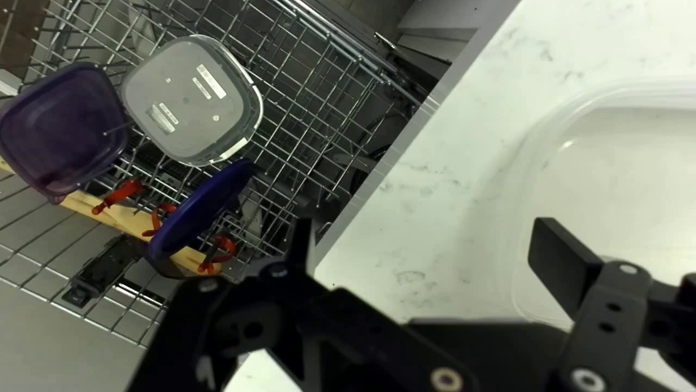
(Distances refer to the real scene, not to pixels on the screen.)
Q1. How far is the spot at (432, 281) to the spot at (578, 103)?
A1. Roughly 0.146 m

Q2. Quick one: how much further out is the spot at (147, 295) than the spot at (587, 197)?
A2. Roughly 0.381 m

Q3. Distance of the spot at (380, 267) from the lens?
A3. Roughly 0.278 m

